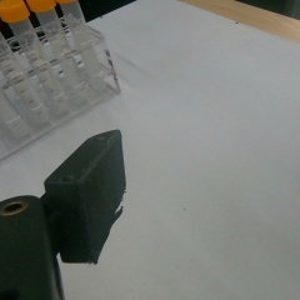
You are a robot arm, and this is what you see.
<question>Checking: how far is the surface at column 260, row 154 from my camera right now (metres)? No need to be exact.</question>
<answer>0.24</answer>
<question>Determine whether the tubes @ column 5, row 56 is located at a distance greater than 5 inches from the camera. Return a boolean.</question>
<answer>true</answer>
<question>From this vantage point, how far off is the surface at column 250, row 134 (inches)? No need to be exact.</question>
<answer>10</answer>
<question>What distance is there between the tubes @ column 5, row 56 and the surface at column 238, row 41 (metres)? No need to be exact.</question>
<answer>0.28</answer>
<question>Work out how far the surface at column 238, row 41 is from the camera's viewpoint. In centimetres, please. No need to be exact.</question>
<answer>37</answer>
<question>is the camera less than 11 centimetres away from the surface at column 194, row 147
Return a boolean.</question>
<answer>false</answer>
